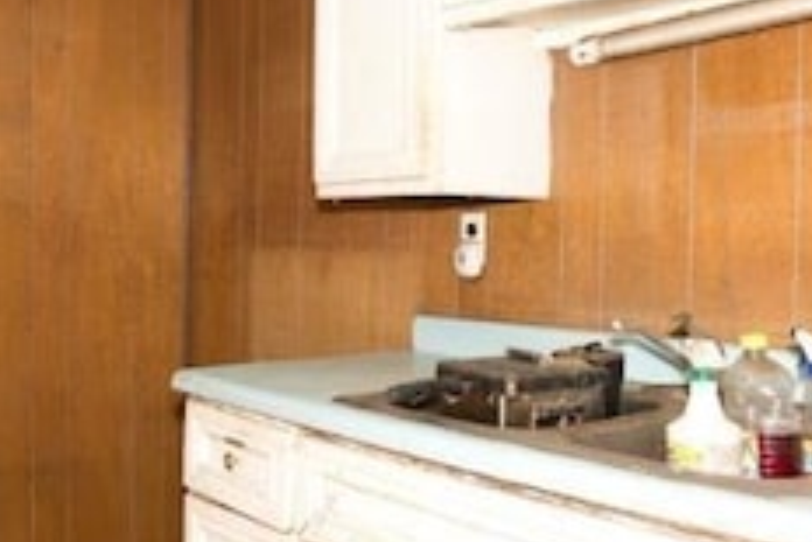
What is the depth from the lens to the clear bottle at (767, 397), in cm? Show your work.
Opposite edges: (757, 333), (768, 479)
Real span across the view ≈ 22.7 cm
Apparent span = √((768 - 757)² + (479 - 333)²) = 146 px
Focal length ≈ 1030 px
Depth = focal length · real span / apparent span = 1030 · 22.7 / 146 = 160.1 cm
